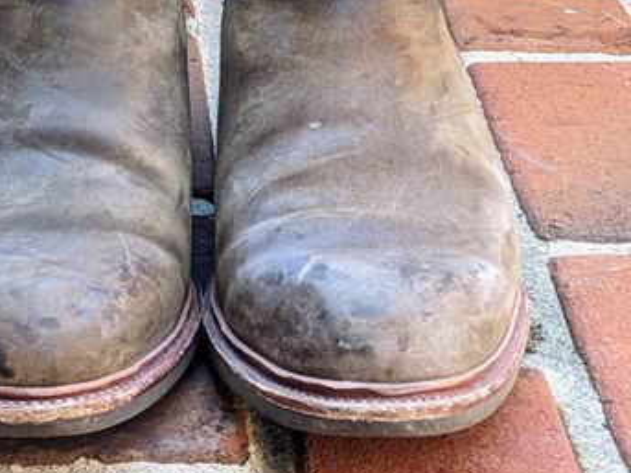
Give the true size of the rounded toe cap at pixel (368, 311) along its longest axis. In cm, please. Tell me briefly. Answer: 10.3cm end to end.
please estimate depth for the leather boot at pixel (54, 105)
In cm, please. Tell me briefly. Answer: Somewhere near 81.2cm.
